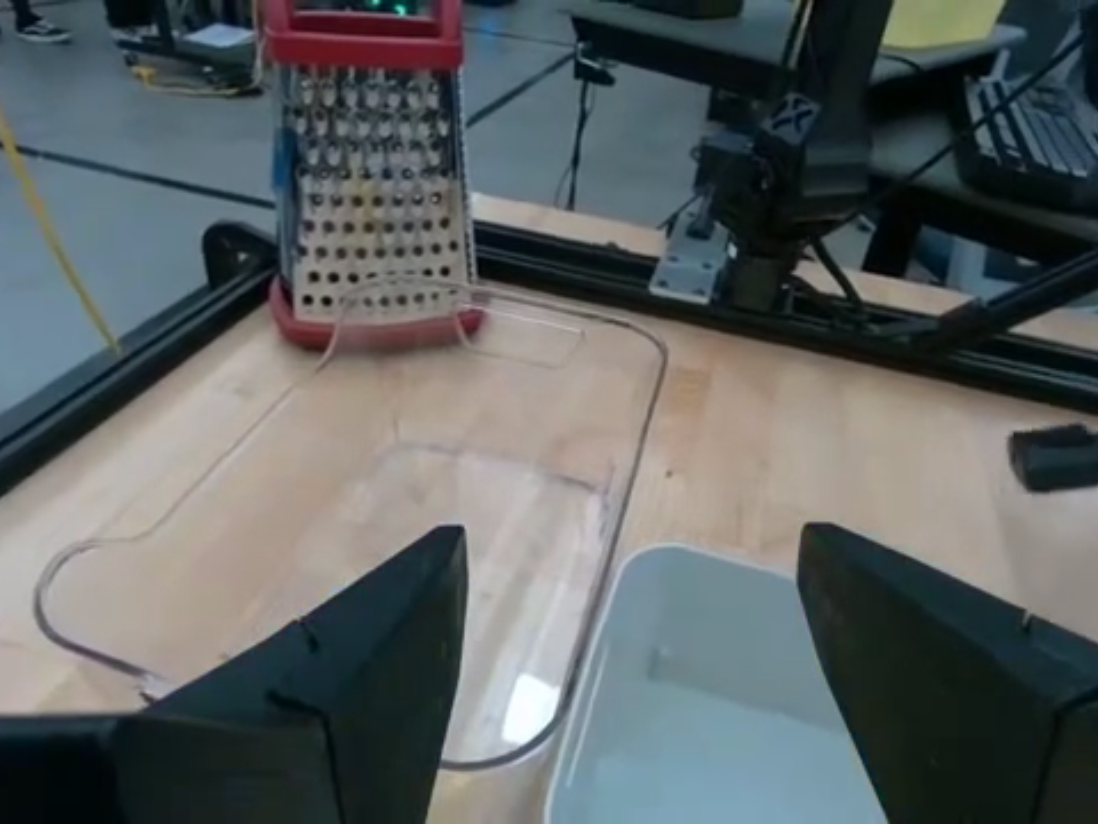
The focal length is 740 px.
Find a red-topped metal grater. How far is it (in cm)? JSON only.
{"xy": [367, 170], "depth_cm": 46.0}
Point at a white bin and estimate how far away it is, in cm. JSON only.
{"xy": [714, 685], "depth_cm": 33.2}
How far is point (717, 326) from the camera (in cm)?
60.0
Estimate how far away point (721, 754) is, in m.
0.312
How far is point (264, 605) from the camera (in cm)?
35.2
